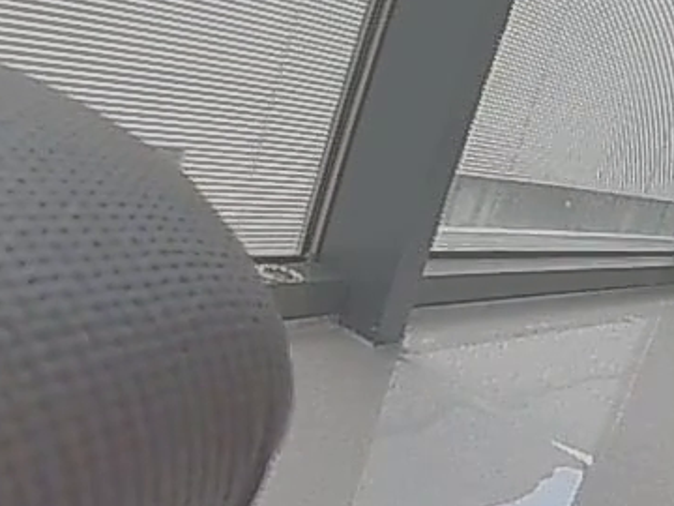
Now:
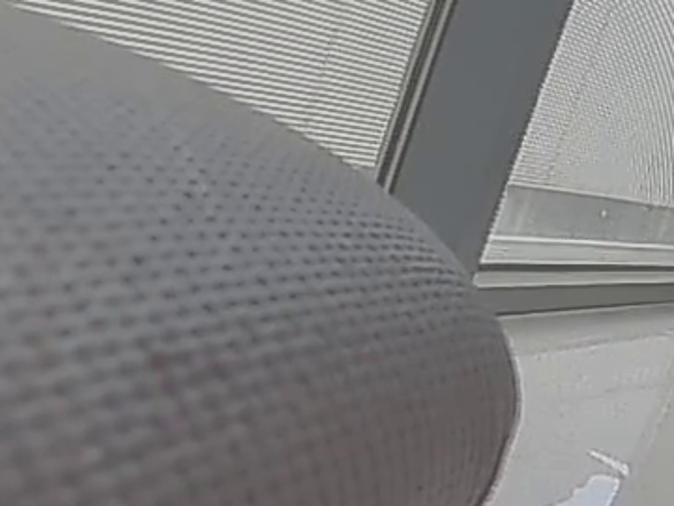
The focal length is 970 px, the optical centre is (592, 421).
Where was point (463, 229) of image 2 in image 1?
[404, 220]
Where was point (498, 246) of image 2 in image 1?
[453, 235]
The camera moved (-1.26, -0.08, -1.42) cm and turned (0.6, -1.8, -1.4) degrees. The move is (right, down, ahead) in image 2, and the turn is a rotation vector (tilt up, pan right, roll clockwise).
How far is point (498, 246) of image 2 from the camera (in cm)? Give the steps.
Same point in image 1: (453, 235)
Lens distortion: small
Corrected for the turn = (453, 235) rotated by (-0.6, 1.8, 1.4) degrees = (489, 243)
Parallax in x = 489 − 498 = -9 px, too small to triangulate
Estimated depth ≈ 171.4 cm
